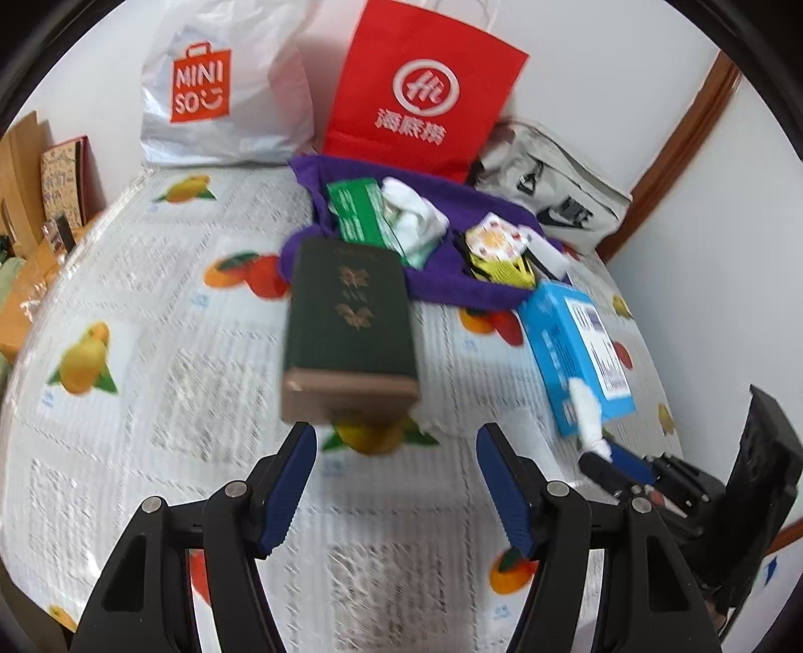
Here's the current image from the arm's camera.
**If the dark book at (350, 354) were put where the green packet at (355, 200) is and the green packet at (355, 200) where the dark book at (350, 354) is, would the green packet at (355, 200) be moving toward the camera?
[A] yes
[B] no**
[A]

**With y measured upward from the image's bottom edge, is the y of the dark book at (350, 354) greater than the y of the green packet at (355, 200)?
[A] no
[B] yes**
[A]

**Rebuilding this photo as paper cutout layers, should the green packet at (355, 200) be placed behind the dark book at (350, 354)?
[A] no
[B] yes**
[B]

